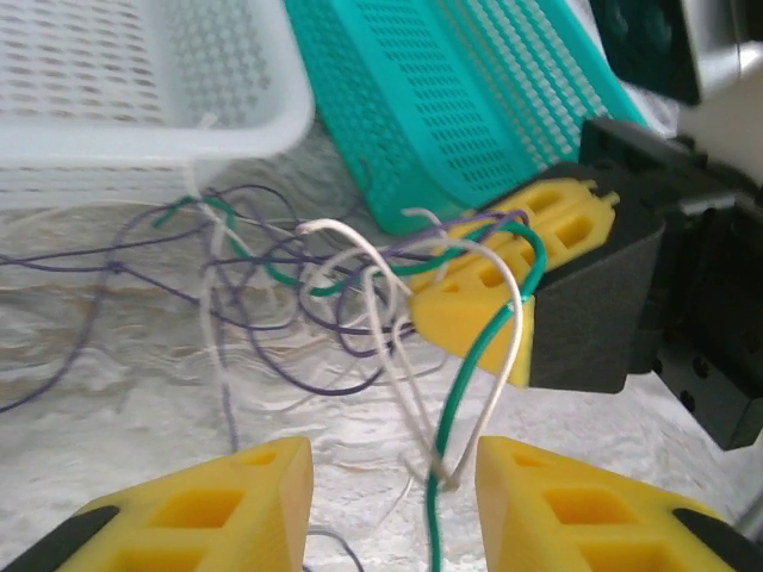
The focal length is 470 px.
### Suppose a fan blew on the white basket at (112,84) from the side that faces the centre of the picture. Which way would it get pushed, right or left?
Left.

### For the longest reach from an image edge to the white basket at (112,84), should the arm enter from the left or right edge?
Right.

